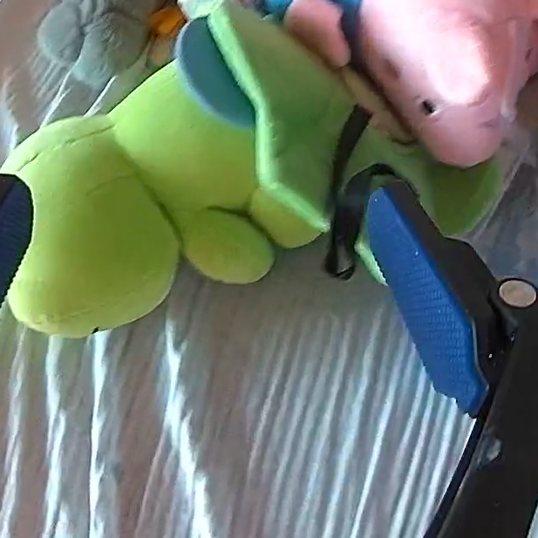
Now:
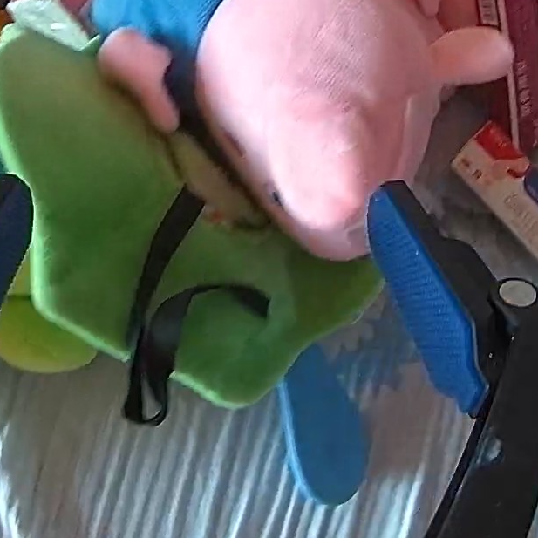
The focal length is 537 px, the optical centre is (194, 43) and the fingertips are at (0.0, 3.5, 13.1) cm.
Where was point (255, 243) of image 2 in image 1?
[405, 153]
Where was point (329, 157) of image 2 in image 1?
[466, 52]
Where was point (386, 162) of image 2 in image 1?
[502, 63]
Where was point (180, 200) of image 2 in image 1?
[355, 111]
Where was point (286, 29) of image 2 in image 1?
out of view
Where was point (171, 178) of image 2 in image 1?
[345, 98]
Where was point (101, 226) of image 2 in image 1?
[305, 123]
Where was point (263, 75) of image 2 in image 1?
[415, 8]
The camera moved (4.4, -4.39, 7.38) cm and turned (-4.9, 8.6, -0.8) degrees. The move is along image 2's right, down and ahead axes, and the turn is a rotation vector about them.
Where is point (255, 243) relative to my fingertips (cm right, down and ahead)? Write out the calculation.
In image 1: (405, 153)
Lens distortion: large, but it has little effect on this depth
Without the rotation = (405, 153) rotated by (4.9, -8.6, 0.8) degrees = (313, 104)
Disparity in y = 104 − 243 = -139 px
Pixels from centre = 104 − 43 = 61 px
Depth = (focal length × move down − pixels from centre × move ahead) / disparity = (537 × (-4.39) − 61 × 7.38) / (-139) = (-2357.43 − 450.18) / (-139) = -2807.61 / (-139) = 20.2 cm
Right of the camera ≈ 2.5 cm
Down from the camera ≈ 8.0 cm
From the fingertips = (right, down, depth) − fingertips = (2.5, 8.0, 20.2) − (0.0, 3.5, 13.1) = (2.5, 4.5, 7.1) cm
Between the fingers? no
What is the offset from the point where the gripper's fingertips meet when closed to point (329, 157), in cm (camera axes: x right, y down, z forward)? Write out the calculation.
In image 1: (466, 52)
Lens distortion: large, but it has little effect on this depth
Without the rotation = (466, 52) rotated by (4.9, -8.6, 0.8) degrees = (372, 10)
Disparity in y = 10 − 157 = -147 px
Pixels from centre = 10 − 43 = -33 px
Depth = (focal length × move down − pixels from centre × move ahead) / disparity = (537 × (-4.39) − (-33) × 7.38) / (-147) = (-2357.43 − (-243.54)) / (-147) = -2113.89 / (-147) = 14.4 cm
Right of the camera ≈ 3.8 cm
Down from the camera ≈ 3.2 cm
From the fingertips = (right, down, depth) − fingertips = (3.8, 3.2, 14.4) − (0.0, 3.5, 13.1) = (3.8, -0.3, 1.3) cm
Between the fingers? maybe
